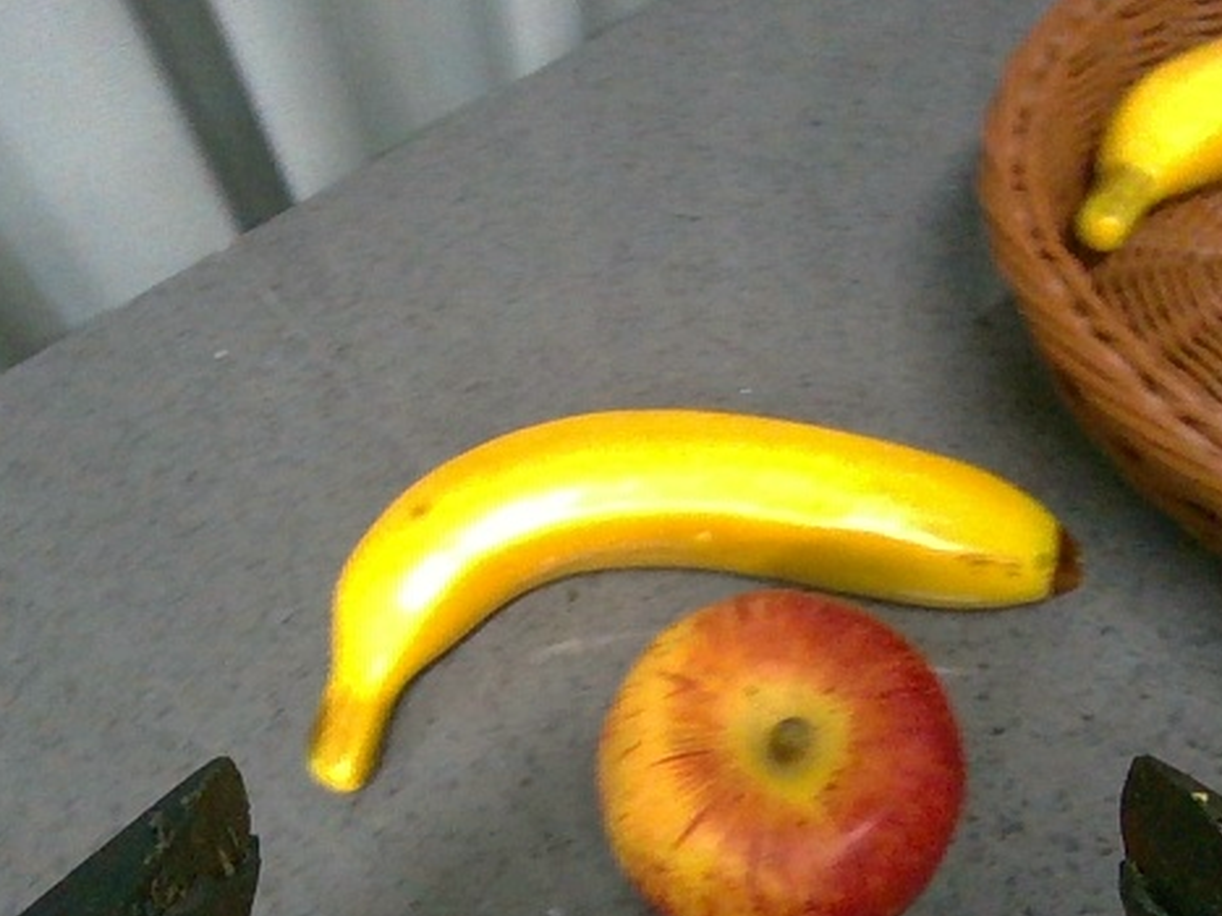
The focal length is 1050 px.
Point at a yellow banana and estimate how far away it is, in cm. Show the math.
Location: (765, 498)
Edge pixels: (333, 638), (964, 463)
Apparent span = √((964 − 333)² + (638 − 463)²) = 655 px
Physical span ≈ 16.1 cm
Depth = focal length × physical span ÷ apparent span = 1050 × 16.1 ÷ 655 = 25.8 cm
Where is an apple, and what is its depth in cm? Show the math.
Location: (783, 760)
Edge pixels: (617, 692), (942, 854)
Apparent span = √((942 − 617)² + (854 − 692)²) = 363 px
Physical span ≈ 6.5 cm
Depth = focal length × physical span ÷ apparent span = 1050 × 6.5 ÷ 363 = 18.8 cm
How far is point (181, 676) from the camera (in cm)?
28.7
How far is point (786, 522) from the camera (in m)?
0.25
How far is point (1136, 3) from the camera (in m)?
0.30
